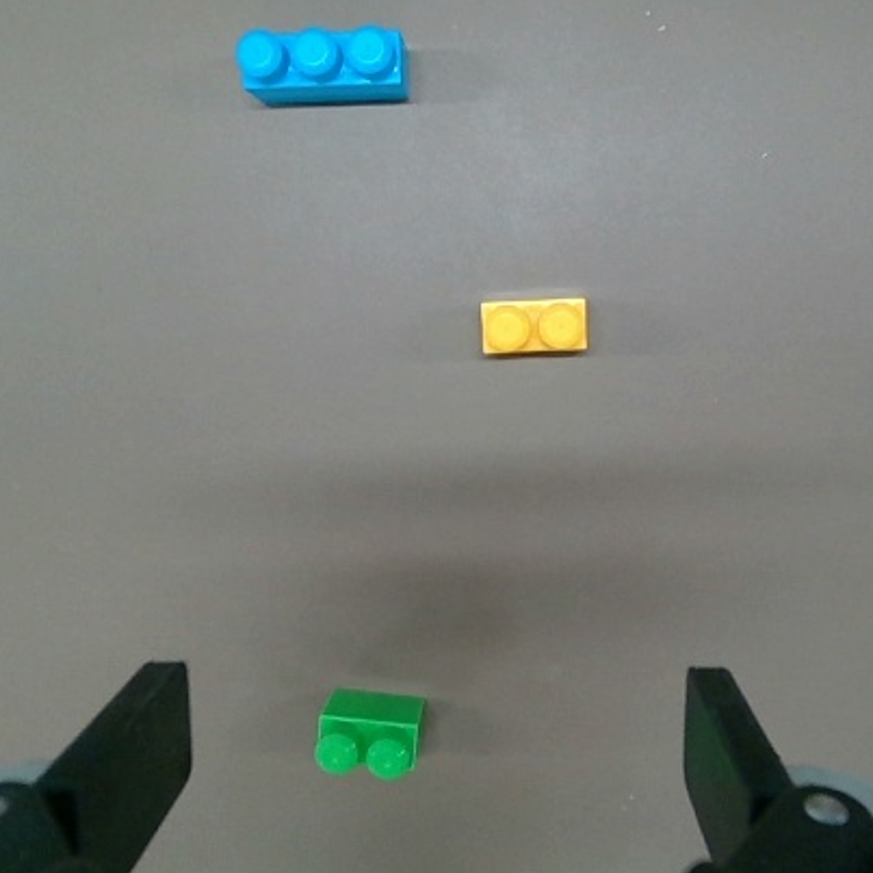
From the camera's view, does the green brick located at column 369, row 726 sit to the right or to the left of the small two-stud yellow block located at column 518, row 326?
left
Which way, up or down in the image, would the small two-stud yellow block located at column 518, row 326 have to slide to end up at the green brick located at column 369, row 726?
down
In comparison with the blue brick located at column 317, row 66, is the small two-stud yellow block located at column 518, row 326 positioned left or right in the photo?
right
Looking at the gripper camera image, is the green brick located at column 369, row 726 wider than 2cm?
Yes
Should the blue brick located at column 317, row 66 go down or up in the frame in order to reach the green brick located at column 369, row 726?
down
